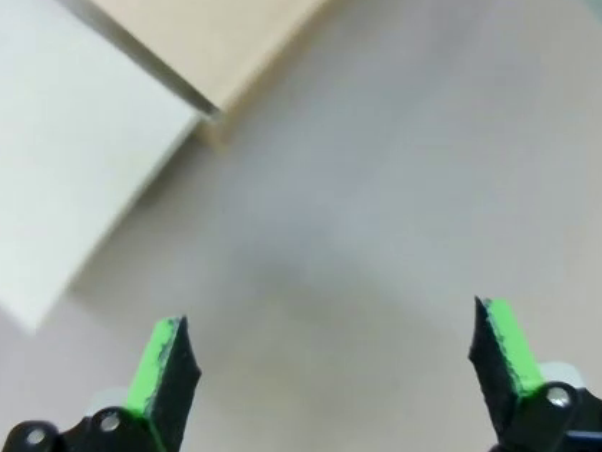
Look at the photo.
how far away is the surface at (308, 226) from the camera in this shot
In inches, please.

12 in

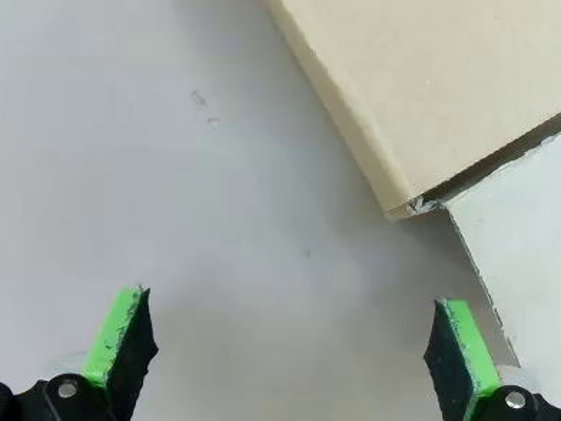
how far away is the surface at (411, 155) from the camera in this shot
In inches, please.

5 in

